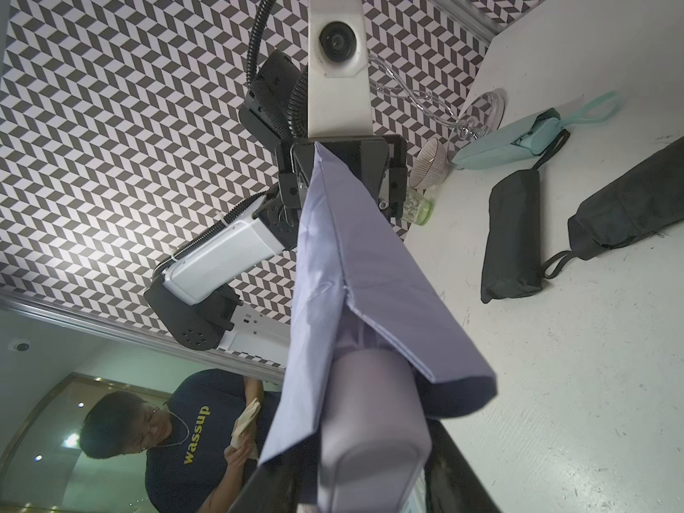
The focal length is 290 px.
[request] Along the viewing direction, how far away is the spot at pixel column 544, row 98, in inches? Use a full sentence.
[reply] Seen from the camera, the spot at pixel column 544, row 98 lies at a depth of 17.7in.
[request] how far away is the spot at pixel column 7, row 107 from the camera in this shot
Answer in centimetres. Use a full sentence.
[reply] In this image, the depth of the spot at pixel column 7, row 107 is roughly 59.9cm.
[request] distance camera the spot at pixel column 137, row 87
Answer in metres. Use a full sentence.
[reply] The camera is separated from the spot at pixel column 137, row 87 by 0.623m.
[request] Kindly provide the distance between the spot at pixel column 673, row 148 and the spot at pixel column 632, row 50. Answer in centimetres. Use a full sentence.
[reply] The spot at pixel column 673, row 148 and the spot at pixel column 632, row 50 are 18.2cm apart.
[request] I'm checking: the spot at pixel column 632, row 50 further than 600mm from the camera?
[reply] No.
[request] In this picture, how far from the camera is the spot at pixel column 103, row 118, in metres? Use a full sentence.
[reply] The z-distance from the camera to the spot at pixel column 103, row 118 is 0.629m.
